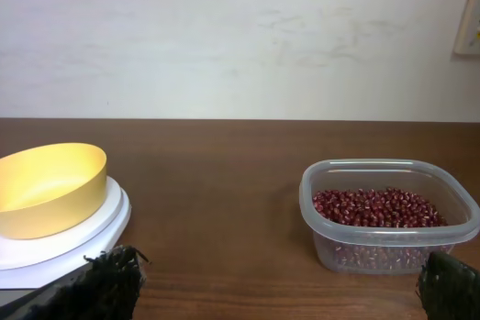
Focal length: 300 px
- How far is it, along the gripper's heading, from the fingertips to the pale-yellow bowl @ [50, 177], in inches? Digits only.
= 8.9
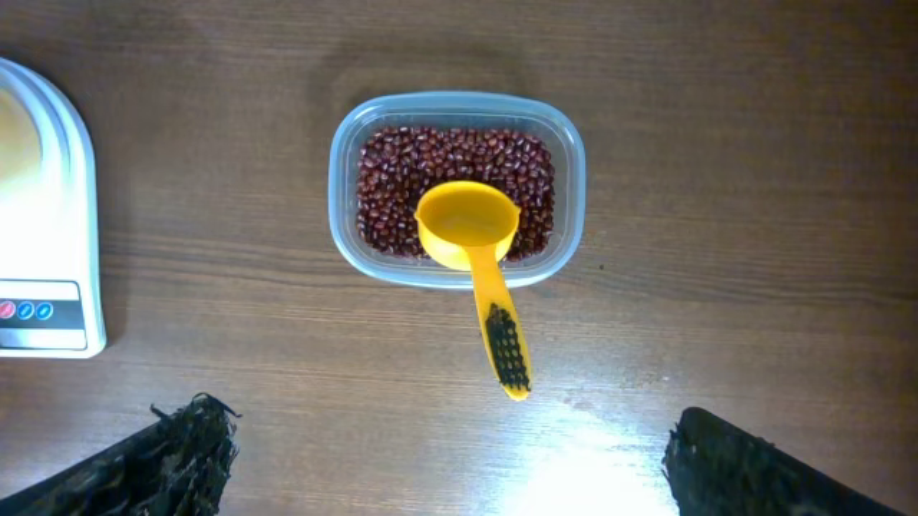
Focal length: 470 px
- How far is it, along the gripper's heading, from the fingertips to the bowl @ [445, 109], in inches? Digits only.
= 9.3
